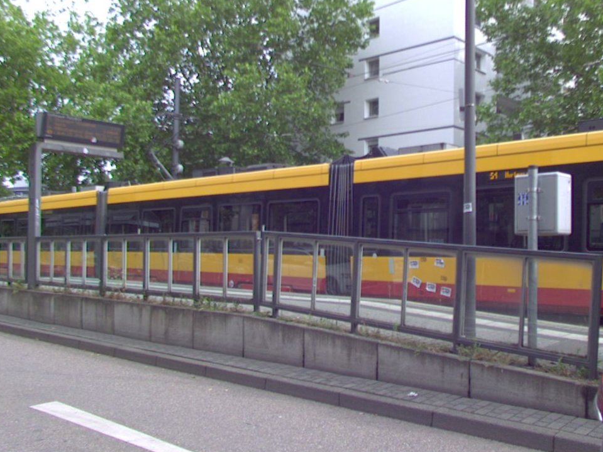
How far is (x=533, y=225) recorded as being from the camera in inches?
201

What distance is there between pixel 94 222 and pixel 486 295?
15174 mm

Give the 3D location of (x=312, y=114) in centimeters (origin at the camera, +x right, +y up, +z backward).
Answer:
(65, 604, -3514)

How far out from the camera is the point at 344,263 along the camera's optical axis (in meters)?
14.0

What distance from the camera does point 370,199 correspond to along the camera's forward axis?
13.6 m

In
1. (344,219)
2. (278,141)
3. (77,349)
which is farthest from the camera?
(278,141)

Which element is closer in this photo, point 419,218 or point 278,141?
point 419,218

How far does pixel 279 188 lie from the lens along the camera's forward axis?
1568 centimetres

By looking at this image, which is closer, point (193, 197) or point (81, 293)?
point (81, 293)

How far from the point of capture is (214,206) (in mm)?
17855

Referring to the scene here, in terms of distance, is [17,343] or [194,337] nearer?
[194,337]

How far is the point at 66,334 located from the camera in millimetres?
9805

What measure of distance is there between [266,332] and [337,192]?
7800mm

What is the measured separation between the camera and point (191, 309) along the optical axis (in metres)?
8.06

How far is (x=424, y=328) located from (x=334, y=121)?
137ft

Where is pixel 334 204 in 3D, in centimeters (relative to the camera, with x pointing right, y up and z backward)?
(78, 48, -1451)

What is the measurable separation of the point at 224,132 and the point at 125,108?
5.72 metres

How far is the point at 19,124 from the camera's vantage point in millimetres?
42575

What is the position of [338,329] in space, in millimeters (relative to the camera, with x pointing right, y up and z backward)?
(386, -1032, -6396)

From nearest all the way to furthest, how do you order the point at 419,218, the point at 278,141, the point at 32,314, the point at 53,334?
1. the point at 53,334
2. the point at 32,314
3. the point at 419,218
4. the point at 278,141

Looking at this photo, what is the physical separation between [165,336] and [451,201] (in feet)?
20.7

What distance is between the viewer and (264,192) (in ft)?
52.8

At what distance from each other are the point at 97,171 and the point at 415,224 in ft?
109
